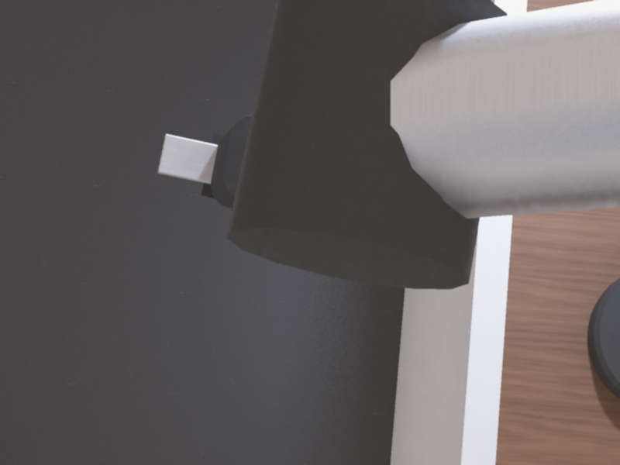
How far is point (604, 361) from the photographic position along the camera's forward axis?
3.249ft

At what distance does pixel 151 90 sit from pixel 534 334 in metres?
1.148

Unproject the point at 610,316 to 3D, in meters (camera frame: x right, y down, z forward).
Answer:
(0.234, 0.066, 0.996)

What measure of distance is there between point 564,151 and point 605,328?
618 millimetres

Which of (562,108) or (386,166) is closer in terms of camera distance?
(562,108)

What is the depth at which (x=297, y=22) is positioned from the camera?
45.6cm

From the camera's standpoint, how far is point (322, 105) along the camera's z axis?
43.9 centimetres

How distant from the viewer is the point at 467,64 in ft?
1.383

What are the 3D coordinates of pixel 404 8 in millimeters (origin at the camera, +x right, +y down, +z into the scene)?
(33, -77, 441)

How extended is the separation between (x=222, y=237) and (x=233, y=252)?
0.030 m

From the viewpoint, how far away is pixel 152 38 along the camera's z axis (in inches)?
81.21

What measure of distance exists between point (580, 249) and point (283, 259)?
59.4 cm

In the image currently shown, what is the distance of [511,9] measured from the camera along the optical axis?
0.812 m

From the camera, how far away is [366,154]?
43.2 centimetres

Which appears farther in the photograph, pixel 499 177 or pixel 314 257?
pixel 314 257

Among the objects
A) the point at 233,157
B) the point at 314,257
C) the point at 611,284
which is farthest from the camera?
the point at 611,284

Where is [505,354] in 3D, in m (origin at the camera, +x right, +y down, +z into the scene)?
(0.157, 0.098, 1.027)

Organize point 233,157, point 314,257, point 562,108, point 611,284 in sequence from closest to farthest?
point 562,108 < point 314,257 < point 233,157 < point 611,284

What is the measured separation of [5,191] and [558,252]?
1197 millimetres

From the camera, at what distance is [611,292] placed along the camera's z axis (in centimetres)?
100.1

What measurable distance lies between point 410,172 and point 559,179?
0.168 feet

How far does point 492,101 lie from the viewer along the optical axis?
41.3 centimetres

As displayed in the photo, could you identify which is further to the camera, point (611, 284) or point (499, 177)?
point (611, 284)
